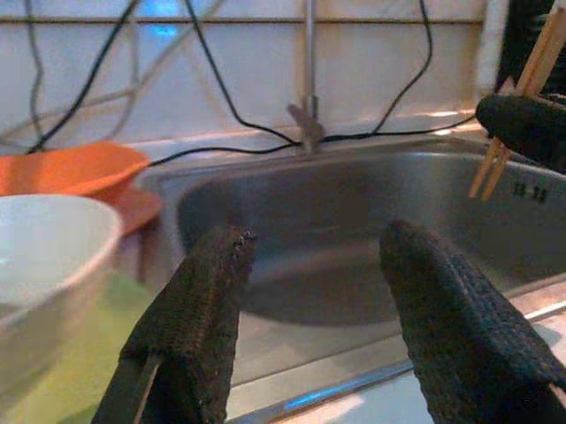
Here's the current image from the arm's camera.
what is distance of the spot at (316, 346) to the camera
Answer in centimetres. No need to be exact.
18 centimetres
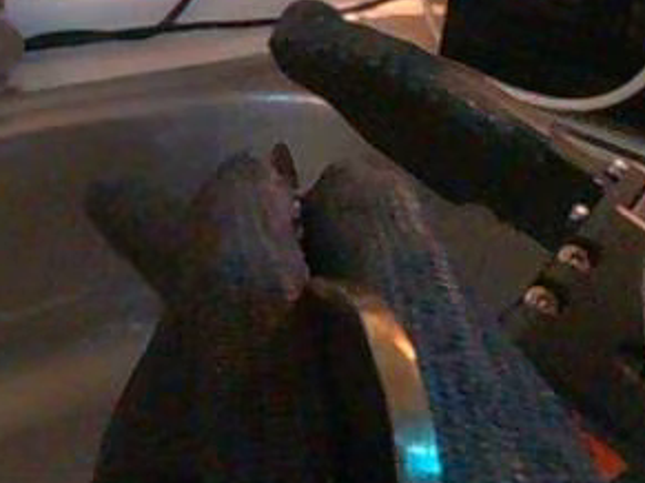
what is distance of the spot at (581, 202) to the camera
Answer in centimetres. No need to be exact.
17 centimetres
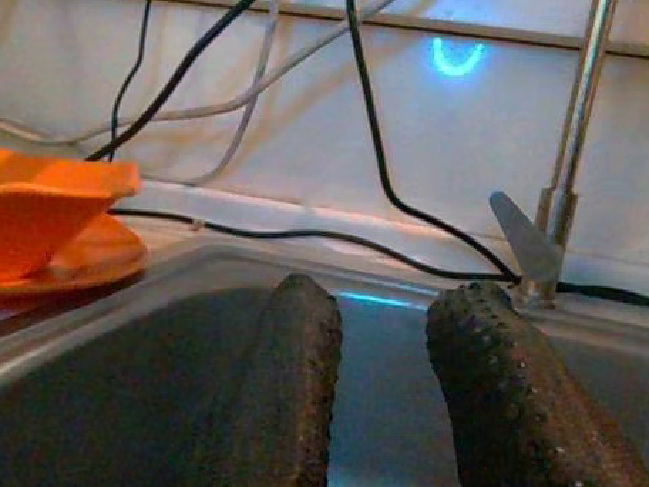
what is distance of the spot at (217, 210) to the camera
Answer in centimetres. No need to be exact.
52 centimetres
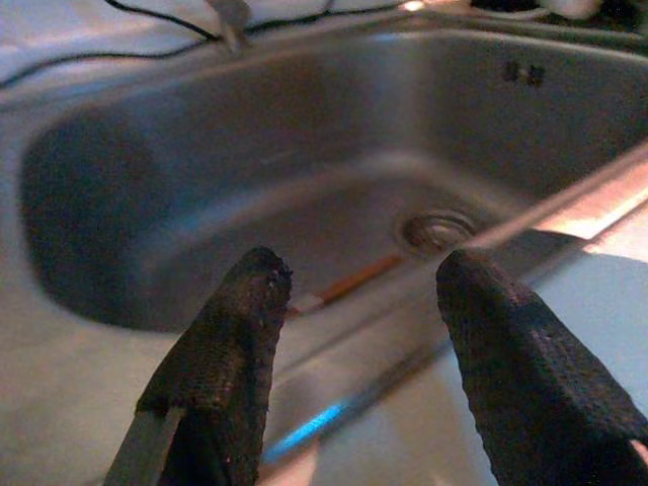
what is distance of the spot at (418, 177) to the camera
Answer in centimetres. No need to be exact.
55 centimetres
